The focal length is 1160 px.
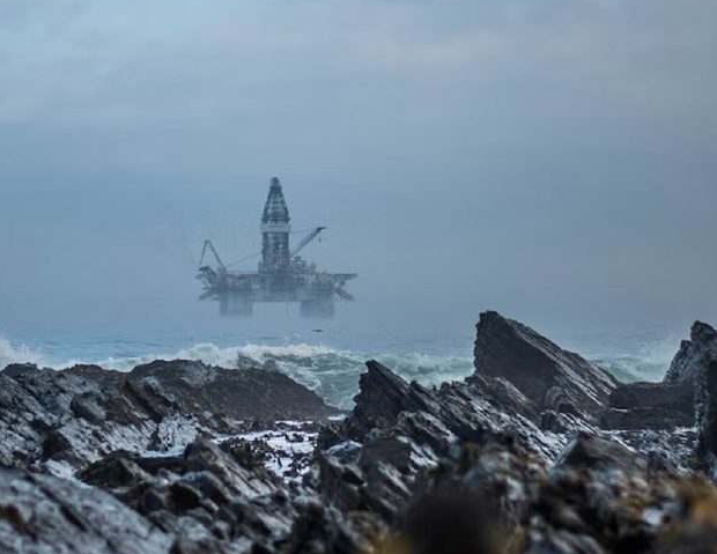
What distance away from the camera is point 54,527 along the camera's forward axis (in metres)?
31.0

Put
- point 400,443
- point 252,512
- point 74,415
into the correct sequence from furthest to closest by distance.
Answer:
point 74,415 > point 400,443 > point 252,512

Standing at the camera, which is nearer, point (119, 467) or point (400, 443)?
point (119, 467)

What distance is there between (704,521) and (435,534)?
39.8 feet

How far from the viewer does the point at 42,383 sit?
68.8 m

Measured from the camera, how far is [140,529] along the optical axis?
33.4 m

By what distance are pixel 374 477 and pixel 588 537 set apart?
58.9 feet

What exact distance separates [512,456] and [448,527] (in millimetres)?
29096

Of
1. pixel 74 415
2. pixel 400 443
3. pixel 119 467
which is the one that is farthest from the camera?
pixel 74 415

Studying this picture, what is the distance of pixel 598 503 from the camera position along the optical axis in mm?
29377

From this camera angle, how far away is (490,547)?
940cm

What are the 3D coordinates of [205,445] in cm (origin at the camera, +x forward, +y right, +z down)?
(4732, -632, 698)

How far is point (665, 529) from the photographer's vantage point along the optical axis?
25820mm

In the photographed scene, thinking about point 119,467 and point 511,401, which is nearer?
point 119,467

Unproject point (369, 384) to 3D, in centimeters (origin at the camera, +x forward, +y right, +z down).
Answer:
(7538, 66, 700)

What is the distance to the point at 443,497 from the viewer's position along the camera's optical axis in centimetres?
951

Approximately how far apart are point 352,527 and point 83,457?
2915cm

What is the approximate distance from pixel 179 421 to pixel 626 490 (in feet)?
156

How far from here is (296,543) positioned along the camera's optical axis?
3132cm

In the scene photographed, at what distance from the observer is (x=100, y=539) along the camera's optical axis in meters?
31.5

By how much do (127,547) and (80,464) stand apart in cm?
2617

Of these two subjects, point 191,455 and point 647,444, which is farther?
point 647,444

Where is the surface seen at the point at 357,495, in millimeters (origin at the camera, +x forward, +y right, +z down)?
(41365, -47, 7800)
